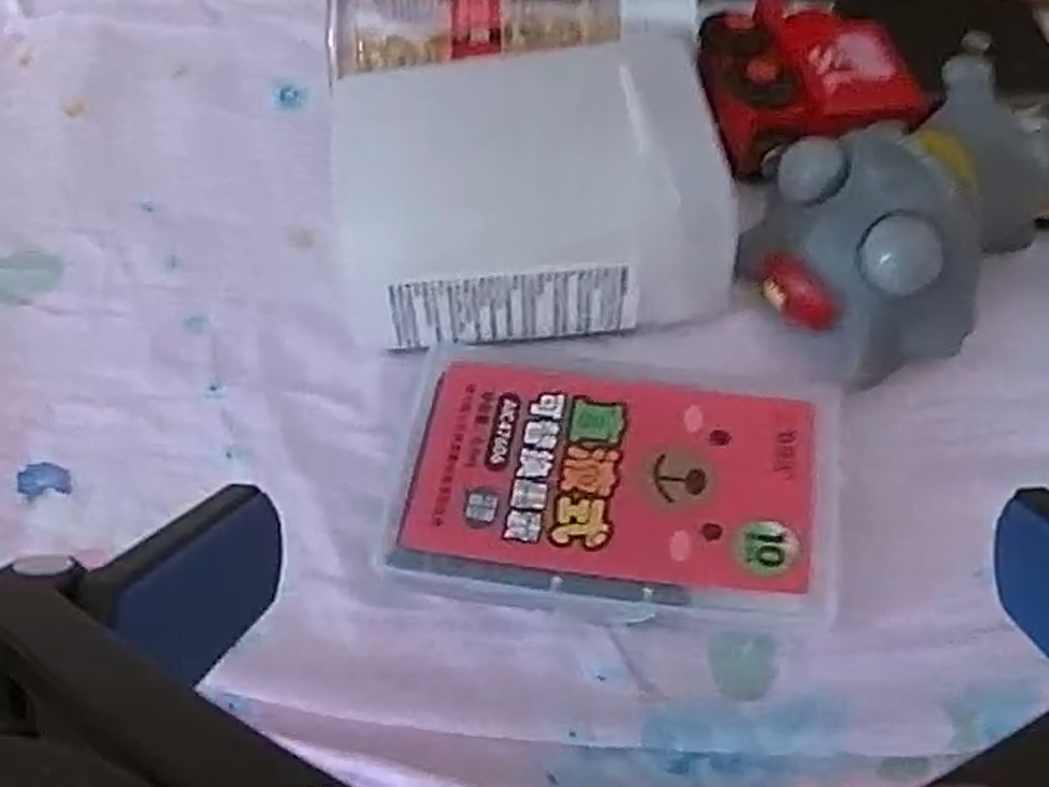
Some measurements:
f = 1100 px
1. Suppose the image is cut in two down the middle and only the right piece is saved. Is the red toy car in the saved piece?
yes
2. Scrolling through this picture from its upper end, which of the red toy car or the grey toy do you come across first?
the red toy car
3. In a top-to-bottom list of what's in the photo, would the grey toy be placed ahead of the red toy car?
no
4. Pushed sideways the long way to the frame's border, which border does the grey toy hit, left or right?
left
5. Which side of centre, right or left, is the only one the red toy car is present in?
right
